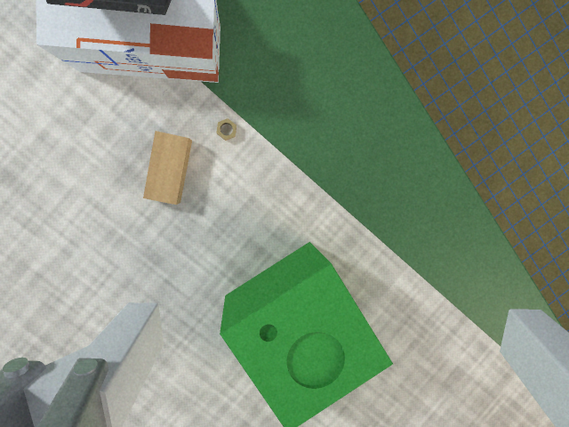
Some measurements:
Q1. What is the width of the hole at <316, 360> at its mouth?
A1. 3.4 cm

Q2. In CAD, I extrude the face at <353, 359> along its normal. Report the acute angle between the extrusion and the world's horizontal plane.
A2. 90°

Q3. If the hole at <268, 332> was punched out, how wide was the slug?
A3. 1.0 cm

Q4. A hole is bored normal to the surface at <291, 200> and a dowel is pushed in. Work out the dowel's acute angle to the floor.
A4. 90°

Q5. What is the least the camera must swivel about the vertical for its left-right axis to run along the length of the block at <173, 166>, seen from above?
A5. 78°

